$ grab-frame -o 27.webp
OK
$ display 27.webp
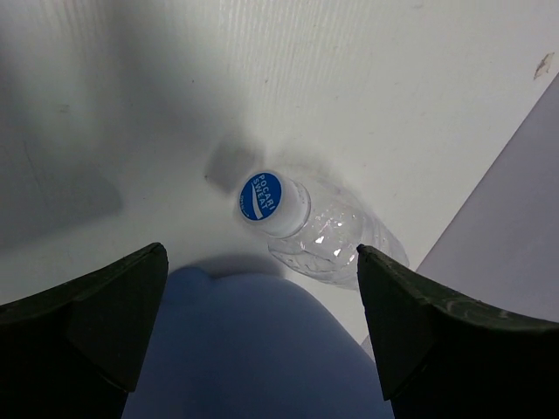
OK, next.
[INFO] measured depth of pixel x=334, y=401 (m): 0.169
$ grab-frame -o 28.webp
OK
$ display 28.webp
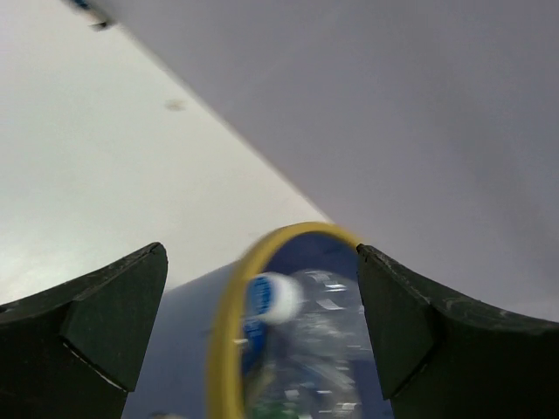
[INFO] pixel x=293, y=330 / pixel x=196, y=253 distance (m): 0.299
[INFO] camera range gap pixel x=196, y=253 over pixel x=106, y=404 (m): 0.437
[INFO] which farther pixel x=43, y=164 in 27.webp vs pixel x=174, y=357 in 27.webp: pixel x=174, y=357 in 27.webp
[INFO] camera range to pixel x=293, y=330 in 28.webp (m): 0.269
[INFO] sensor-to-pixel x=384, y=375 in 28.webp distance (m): 0.113
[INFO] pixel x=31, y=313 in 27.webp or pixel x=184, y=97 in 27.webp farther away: pixel x=184, y=97 in 27.webp
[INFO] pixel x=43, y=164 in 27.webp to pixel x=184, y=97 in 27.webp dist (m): 0.062
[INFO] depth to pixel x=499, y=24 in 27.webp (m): 0.241
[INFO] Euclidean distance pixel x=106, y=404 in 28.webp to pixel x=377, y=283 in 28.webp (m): 0.093
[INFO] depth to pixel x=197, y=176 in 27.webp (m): 0.180
